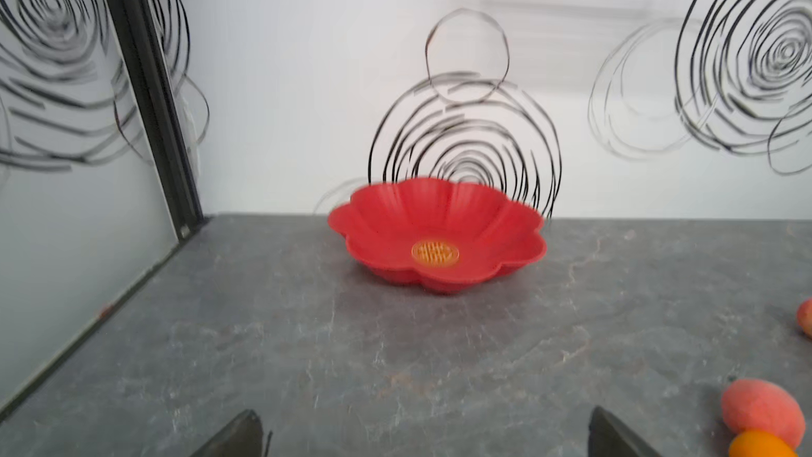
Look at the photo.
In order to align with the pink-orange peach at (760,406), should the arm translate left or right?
Right.
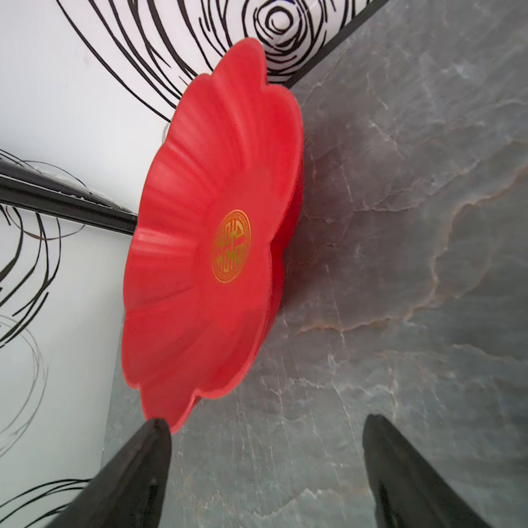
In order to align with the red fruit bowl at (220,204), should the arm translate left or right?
Left.
